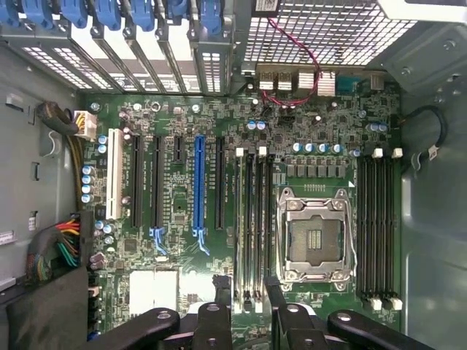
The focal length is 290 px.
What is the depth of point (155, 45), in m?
0.191
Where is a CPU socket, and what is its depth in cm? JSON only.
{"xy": [314, 232], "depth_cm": 28.9}
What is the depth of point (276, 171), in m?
0.292
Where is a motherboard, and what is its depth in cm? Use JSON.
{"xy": [244, 189], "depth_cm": 28.9}
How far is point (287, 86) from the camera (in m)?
0.280
